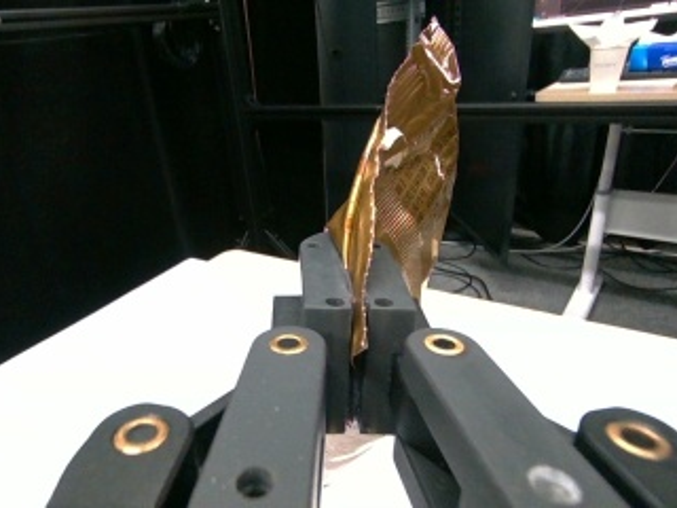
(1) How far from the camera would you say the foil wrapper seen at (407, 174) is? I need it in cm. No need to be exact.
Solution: 11cm
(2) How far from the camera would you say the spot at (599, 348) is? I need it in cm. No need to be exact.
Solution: 44cm
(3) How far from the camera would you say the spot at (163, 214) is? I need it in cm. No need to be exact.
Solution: 134cm
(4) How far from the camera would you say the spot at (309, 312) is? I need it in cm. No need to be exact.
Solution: 8cm
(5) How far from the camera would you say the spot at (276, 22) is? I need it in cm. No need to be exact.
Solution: 131cm
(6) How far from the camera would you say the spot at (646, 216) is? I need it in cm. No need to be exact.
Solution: 151cm
